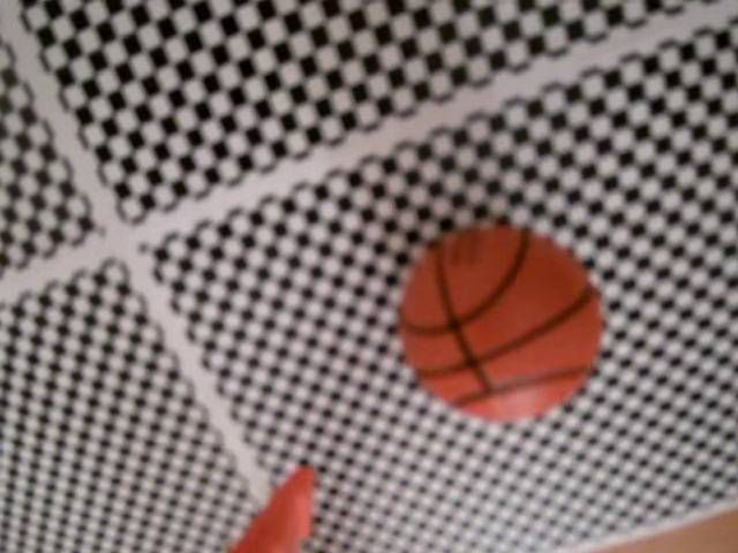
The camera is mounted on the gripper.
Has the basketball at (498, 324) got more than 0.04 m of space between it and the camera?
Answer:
yes
